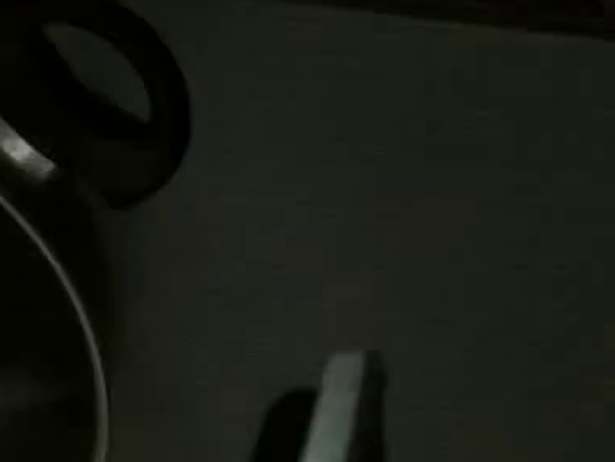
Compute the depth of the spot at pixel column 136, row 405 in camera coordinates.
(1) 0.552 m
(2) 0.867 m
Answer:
(1)
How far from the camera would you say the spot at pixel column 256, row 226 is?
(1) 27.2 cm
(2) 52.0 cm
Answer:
(2)
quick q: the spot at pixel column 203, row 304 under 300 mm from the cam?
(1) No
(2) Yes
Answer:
(1)
